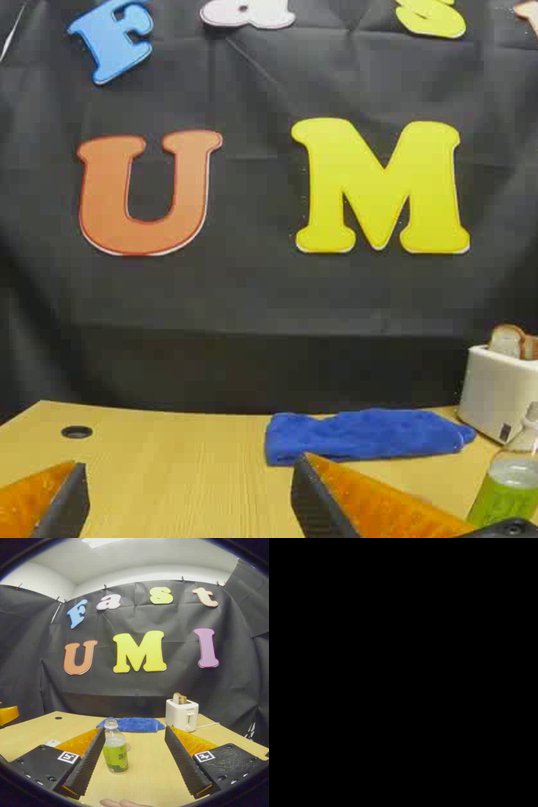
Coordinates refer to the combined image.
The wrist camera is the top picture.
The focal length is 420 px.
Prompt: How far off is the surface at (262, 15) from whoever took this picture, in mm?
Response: Its depth is about 852 millimeters.

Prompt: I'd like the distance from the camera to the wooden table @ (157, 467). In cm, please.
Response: I'd say 45.9 centimeters.

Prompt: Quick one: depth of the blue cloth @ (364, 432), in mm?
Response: The depth is 546 millimeters.

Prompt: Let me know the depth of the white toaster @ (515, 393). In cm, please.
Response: It's roughly 52.9 centimeters from the lens.

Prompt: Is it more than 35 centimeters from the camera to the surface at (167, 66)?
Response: Yes.

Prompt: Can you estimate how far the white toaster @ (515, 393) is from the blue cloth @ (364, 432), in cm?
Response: My estimate is 25.2 centimeters.

